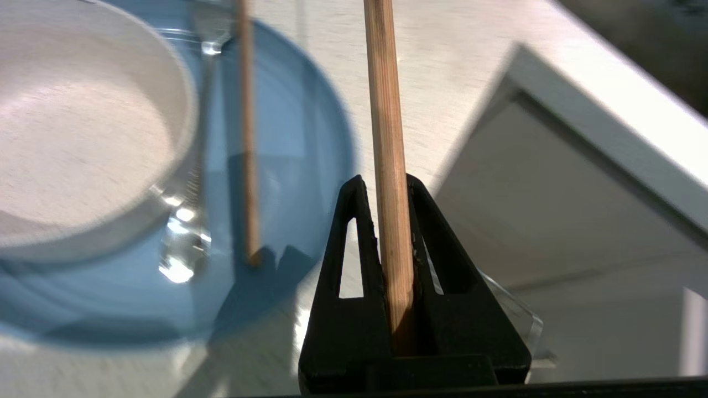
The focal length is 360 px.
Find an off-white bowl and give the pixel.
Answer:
(82, 137)

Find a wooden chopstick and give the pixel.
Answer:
(386,137)

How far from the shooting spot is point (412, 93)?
26.7cm

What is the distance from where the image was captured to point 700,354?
0.365 meters

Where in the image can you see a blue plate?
(310, 144)

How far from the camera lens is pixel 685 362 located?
369 millimetres

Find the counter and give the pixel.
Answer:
(442,61)

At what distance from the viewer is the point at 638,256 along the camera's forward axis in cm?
53.3
